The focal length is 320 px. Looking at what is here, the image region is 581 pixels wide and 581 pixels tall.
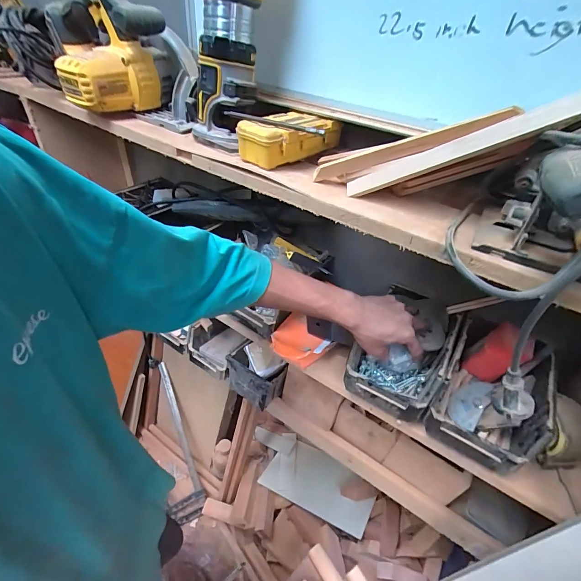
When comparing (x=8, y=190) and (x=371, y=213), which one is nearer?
(x=8, y=190)

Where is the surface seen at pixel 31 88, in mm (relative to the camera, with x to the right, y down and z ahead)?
(-527, -409, 671)

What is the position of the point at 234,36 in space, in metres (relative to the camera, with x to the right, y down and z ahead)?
(-0.077, -0.344, 0.453)

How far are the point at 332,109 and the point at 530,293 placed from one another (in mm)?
391

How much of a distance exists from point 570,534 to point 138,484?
20.98 inches

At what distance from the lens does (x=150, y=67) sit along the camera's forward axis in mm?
574

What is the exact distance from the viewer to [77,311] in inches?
11.20

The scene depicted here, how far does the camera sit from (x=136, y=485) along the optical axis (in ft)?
1.32

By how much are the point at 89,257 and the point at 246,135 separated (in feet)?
0.84

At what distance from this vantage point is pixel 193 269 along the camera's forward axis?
358mm

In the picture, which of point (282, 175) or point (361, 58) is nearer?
point (282, 175)

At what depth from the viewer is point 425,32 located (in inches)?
16.00

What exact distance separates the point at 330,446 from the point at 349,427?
83 mm

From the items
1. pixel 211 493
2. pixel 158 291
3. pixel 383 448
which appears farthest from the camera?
pixel 211 493

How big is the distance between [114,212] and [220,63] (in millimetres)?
326

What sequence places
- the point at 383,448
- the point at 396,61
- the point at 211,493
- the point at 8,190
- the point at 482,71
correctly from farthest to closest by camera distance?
the point at 211,493, the point at 383,448, the point at 396,61, the point at 482,71, the point at 8,190

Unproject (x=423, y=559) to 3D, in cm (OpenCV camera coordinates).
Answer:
(39.3, 79.5, 92.6)

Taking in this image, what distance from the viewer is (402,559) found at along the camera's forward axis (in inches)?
36.05

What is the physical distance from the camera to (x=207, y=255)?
0.37 metres

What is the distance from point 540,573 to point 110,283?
0.63 metres

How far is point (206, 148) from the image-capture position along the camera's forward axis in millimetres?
502

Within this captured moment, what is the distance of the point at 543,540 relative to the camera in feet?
1.30
